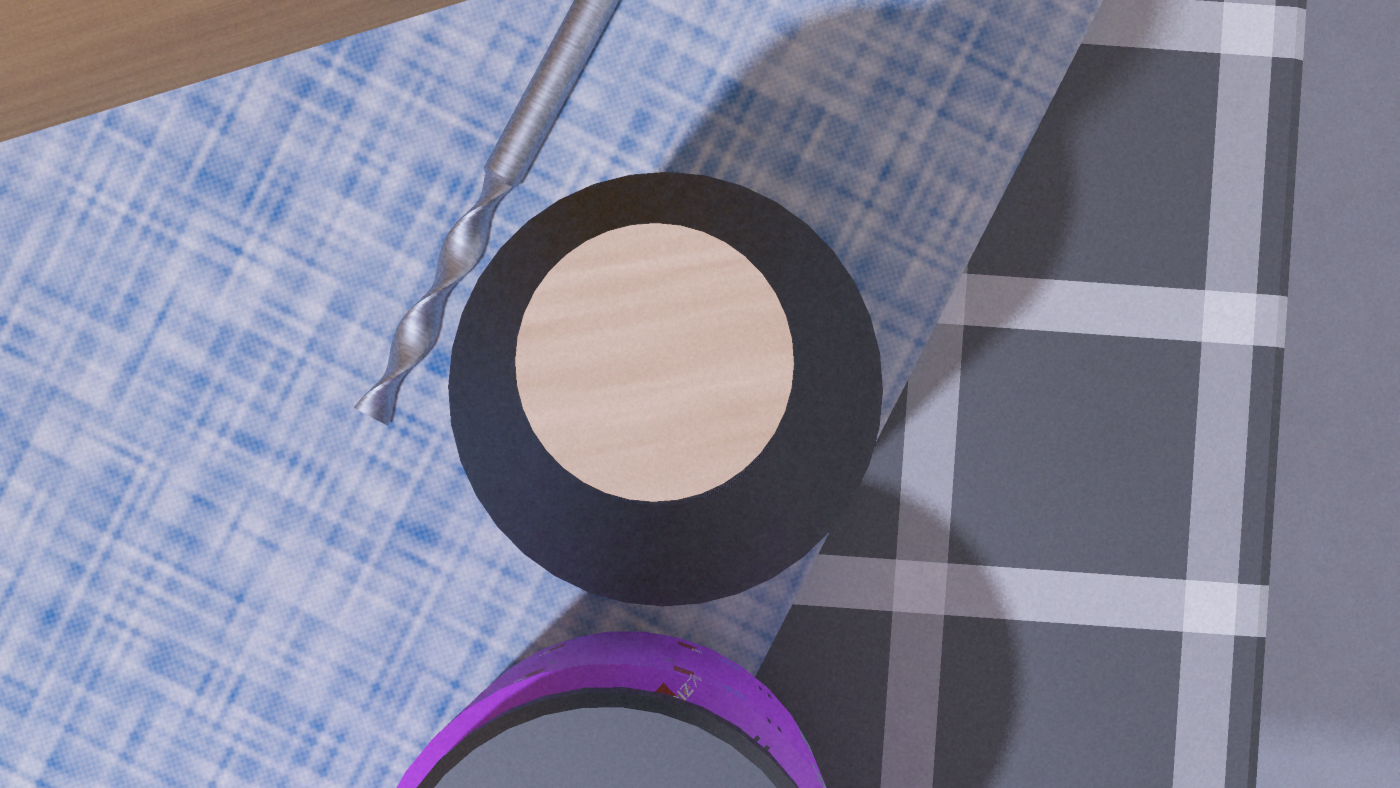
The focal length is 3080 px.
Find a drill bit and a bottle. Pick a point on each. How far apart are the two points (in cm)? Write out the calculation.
Drill bit: at (495, 185), depth ≈ 55.8 cm
Bottle: at (665, 389), depth ≈ 33.1 cm
Gap in the image plane ≈ 5.0 cm
Depth gap = 55.8 - 33.1 = 22.7 cm
Distance = √(gap in the image plane² + depth gap²) = √(5.0² + 22.7²) = 23.2 cm
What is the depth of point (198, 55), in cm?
53.8
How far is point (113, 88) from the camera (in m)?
0.545
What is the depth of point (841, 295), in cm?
41.6
